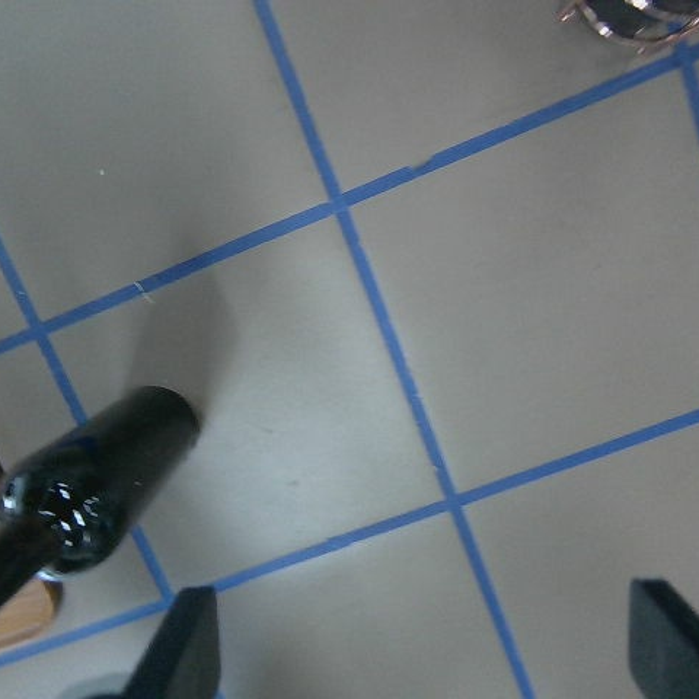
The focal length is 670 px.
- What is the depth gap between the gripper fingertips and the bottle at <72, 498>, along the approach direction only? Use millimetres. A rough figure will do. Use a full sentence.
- Only counting the approach direction, the bottle at <72, 498> is forward of the fingertip plane by 181 mm.
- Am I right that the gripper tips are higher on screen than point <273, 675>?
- Yes.
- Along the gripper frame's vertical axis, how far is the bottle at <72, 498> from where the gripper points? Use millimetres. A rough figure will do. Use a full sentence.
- For the arm to point straight at the bottle at <72, 498>, its up/down shift in the gripper frame is 34 mm down.
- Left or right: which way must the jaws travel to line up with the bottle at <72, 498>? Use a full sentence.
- The side of the gripper that the bottle at <72, 498> is on is the left.
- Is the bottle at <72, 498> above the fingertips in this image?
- Yes.
